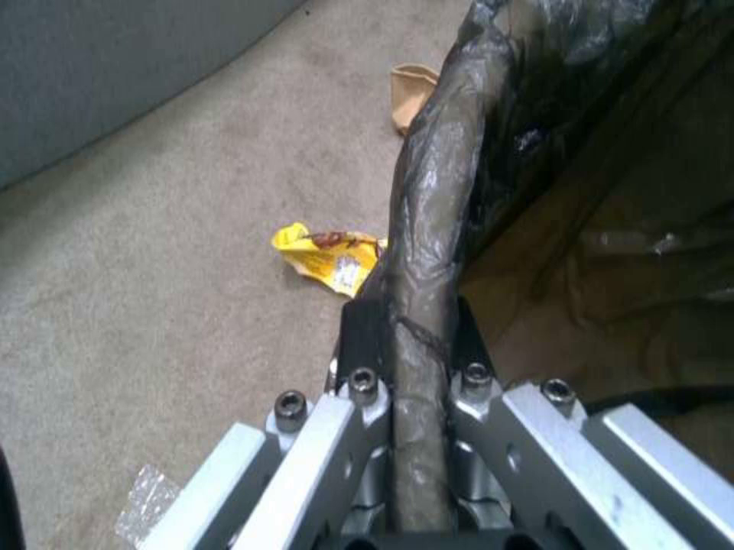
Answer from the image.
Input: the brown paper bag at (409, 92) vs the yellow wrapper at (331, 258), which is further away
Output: The brown paper bag
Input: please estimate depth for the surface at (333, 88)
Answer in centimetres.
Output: 72 centimetres
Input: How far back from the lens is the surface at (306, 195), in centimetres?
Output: 57 centimetres
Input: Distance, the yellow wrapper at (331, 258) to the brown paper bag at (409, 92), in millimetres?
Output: 293 millimetres
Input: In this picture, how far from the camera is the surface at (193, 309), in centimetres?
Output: 46 centimetres
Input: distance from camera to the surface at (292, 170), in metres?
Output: 0.59 metres
